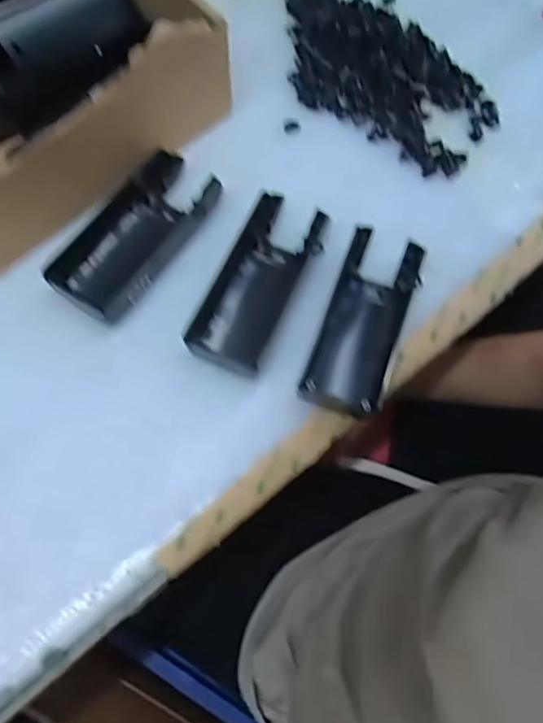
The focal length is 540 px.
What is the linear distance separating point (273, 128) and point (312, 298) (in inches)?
5.13

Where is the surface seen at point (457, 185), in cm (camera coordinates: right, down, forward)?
(12.1, -11.4, 33.9)

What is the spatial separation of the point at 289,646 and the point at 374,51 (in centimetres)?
44.0

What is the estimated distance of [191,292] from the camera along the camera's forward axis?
0.31 m

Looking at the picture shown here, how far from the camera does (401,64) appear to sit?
0.36 meters

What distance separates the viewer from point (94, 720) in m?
0.52

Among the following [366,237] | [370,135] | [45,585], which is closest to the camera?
[45,585]

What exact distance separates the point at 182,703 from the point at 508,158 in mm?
615

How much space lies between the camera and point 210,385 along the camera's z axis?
305 millimetres

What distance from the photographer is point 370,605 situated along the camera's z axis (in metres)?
0.35

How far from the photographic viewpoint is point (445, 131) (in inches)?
13.73

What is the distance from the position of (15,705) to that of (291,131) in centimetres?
35.3

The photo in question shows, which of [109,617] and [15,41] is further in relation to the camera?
[15,41]

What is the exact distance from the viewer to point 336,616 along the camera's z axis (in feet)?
1.26

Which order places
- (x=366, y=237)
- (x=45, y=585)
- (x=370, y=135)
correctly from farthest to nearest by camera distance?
(x=370, y=135), (x=366, y=237), (x=45, y=585)

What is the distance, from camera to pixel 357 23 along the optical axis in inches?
14.39

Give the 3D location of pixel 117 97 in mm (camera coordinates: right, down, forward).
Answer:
(-80, -137, 279)

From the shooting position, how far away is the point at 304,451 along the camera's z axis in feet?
0.98

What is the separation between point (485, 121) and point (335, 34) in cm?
12.1

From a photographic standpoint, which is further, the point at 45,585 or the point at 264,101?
the point at 264,101

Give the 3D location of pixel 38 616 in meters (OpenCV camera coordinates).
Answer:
(-0.110, 0.121, 0.269)

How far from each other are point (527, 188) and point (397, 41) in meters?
0.14

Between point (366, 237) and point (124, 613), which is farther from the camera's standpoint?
point (366, 237)
